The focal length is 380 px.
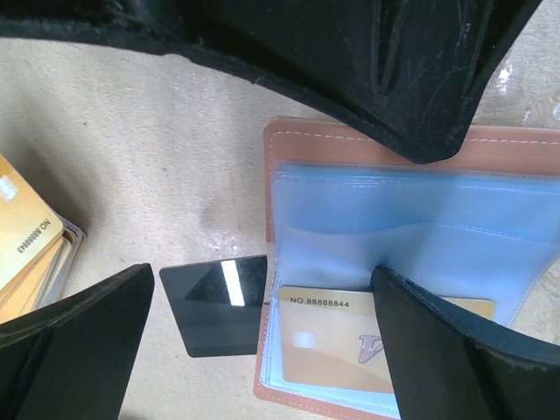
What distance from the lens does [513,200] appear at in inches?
4.56

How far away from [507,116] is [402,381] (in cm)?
9.9

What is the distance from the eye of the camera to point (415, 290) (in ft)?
0.373

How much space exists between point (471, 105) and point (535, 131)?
0.037 m

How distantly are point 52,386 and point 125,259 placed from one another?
11.3cm

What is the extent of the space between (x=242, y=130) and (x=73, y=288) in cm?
13.2

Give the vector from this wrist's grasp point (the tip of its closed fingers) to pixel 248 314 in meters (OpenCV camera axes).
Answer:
(-0.008, 0.026, 0.037)

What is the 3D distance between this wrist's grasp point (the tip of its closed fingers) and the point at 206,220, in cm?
4.2

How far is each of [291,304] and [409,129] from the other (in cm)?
9.6

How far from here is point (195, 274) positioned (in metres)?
0.184

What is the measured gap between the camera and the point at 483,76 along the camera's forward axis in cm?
8.0

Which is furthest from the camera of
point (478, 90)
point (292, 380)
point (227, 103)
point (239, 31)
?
point (292, 380)

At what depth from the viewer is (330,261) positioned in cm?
14.9

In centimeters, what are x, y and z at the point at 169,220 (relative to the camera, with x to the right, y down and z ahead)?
(-5.2, 0.5, 17.7)

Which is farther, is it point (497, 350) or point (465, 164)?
point (465, 164)

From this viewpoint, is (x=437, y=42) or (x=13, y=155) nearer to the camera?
(x=437, y=42)

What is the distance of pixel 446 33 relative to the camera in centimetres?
7.3

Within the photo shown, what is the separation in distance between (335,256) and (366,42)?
9.1 centimetres

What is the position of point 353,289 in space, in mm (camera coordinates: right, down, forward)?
(30, 33, 155)

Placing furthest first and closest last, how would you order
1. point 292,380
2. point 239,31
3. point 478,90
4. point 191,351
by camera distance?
point 191,351 → point 292,380 → point 478,90 → point 239,31

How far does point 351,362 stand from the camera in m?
0.166

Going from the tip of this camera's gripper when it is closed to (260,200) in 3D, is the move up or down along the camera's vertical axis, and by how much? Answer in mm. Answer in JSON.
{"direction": "up", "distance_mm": 29}

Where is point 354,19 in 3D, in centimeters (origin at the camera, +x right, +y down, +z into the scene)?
(1.4, -3.4, 6.8)

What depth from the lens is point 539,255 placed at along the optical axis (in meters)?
0.127

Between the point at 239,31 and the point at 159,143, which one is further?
the point at 159,143

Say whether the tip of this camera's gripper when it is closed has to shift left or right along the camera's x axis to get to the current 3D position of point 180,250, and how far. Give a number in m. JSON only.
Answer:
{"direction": "left", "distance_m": 0.041}

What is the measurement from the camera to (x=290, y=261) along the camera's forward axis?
152 millimetres
